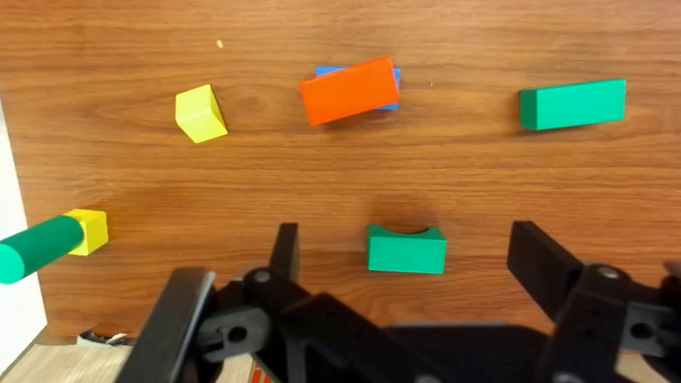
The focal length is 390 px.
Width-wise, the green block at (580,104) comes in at one inch.
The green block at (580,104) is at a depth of eleven inches.
